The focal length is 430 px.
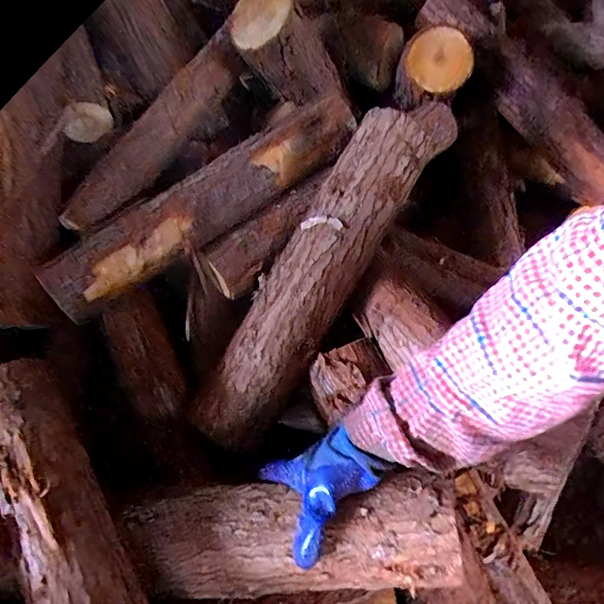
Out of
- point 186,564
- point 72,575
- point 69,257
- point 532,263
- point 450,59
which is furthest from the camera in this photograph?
point 450,59

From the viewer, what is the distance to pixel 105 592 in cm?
36.4

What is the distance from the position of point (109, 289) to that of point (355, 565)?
434 mm

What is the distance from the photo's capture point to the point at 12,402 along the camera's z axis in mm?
446

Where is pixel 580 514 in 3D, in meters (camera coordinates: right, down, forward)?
(0.565, 0.432, 0.877)

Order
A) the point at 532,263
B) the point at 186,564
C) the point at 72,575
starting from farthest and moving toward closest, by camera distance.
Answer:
the point at 186,564 → the point at 72,575 → the point at 532,263

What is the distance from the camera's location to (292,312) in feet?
1.825

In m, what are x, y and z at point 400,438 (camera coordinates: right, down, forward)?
(0.085, 0.118, 0.373)

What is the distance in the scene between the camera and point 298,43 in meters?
0.691

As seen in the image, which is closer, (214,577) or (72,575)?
(72,575)

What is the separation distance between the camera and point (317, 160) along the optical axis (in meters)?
0.677

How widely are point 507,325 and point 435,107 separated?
56.4 centimetres

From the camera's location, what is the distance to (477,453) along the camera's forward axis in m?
0.370

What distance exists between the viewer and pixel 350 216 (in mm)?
563

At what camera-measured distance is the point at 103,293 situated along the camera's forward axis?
57.1cm

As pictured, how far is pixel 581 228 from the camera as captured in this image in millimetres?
271

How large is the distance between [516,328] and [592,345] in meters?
0.048

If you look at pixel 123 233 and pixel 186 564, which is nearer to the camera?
pixel 186 564

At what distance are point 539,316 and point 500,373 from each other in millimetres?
48

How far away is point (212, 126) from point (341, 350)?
0.540 m

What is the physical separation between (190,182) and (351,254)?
0.240m

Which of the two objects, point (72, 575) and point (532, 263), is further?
point (72, 575)

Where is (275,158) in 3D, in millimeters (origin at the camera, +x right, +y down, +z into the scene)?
(-40, -214, 644)
